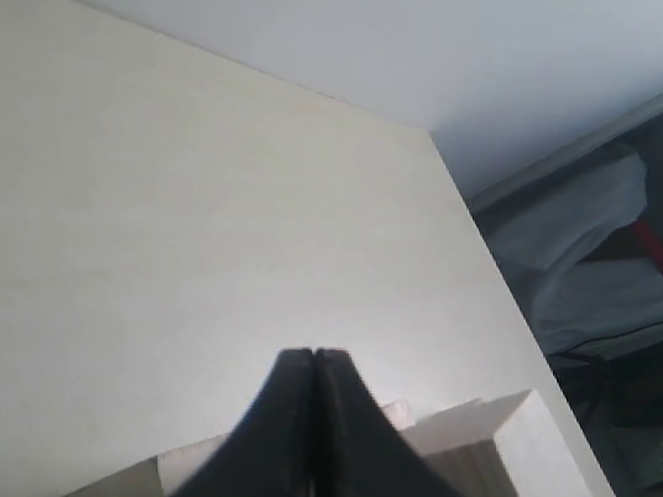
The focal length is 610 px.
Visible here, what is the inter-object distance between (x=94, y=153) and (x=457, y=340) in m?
0.432

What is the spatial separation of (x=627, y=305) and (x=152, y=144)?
1.996 m

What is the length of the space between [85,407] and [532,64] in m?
0.801

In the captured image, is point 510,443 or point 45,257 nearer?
point 510,443

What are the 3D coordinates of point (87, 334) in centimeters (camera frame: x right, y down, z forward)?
(-12.5, 4.4, 31.1)

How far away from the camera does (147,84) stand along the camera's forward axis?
0.458 meters

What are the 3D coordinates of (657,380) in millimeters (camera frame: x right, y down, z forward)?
(1496, 604, 2895)

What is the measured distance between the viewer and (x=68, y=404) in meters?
0.285

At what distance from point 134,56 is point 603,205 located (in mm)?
1608

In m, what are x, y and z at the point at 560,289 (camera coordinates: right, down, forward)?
(0.778, 0.140, 2.109)

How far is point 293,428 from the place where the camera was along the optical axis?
0.284 ft

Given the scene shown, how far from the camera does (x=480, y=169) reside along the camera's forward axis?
1309 mm

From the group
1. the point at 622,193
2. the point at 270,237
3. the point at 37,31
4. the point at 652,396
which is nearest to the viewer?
the point at 37,31

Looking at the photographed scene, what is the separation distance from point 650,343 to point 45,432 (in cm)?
229.2

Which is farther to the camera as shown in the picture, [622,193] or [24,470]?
[622,193]

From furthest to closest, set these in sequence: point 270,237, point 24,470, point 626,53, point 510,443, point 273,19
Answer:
point 626,53
point 273,19
point 270,237
point 24,470
point 510,443

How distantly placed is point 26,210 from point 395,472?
0.299 metres

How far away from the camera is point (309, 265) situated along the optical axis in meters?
0.507

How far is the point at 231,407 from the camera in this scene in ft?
1.190

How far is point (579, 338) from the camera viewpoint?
2.133m

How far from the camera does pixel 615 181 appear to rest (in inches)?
69.09

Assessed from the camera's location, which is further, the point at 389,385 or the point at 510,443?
the point at 389,385

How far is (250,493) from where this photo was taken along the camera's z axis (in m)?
0.070
